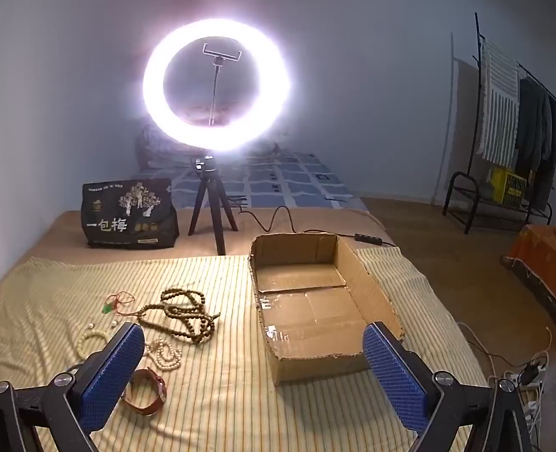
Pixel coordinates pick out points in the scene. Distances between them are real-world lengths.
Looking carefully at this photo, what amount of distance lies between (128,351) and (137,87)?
1.452 m

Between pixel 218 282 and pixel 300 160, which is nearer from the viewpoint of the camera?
pixel 218 282

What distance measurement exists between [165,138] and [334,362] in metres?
1.252

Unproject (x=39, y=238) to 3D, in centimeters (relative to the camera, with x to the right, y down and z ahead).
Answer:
(-68.5, 1.7, 51.5)

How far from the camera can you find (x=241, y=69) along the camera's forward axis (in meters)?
0.423

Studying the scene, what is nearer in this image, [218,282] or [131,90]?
[218,282]

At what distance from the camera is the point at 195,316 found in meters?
0.317

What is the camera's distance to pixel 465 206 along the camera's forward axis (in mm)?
1943

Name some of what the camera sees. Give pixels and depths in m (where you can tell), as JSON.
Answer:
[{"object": "cable", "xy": [288, 217]}, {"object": "watch", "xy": [145, 392], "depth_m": 0.231}, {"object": "box", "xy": [314, 301], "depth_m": 0.399}]

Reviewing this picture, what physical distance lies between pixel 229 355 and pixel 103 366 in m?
0.265

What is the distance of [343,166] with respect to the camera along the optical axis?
1834mm

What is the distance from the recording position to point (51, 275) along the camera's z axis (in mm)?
385

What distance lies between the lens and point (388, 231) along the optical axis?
4.758 ft

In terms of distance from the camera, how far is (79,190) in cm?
72.6

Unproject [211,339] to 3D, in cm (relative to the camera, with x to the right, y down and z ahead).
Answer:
(-9.0, 15.5, 32.2)

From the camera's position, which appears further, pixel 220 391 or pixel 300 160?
pixel 300 160

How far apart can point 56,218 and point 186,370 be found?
700 mm

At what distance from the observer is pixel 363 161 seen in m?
1.818
